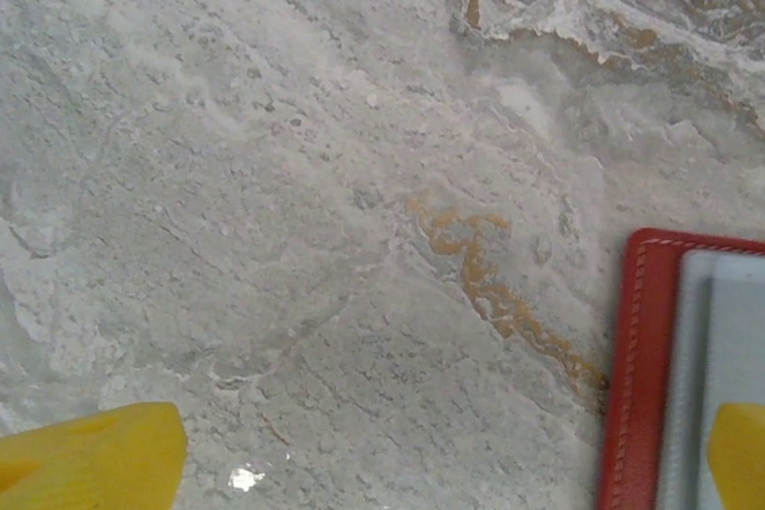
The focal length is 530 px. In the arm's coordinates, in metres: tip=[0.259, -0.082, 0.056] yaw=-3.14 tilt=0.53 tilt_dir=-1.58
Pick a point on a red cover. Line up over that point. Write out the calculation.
Red cover: at (655, 250)
Spot straight below the gripper: (445, 385)
Offset right in the image ≈ 0.054 m
Offset up in the image ≈ 0.035 m
Image right, in the arm's axes = (cos(yaw), sin(yaw)) = (cos(-3.14), sin(-3.14)) = (-1.000, -0.002)
Image up, in the arm's axes = (-sin(yaw), cos(yaw)) = (0.002, -1.000)
Move = offset right × image right + offset up × image up = 0.054 × (-1.000, -0.002) + 0.035 × (0.002, -1.000) = (-0.054, -0.035) m
Goal = tip + move = (0.259, -0.082) + (-0.054, -0.035) = (0.205, -0.117) m
Distance to move = √((-0.054)² + (-0.035)²) = 0.064 m
Lined up already (within 0.02 m)? 0.064 ≥ 0.02, so no
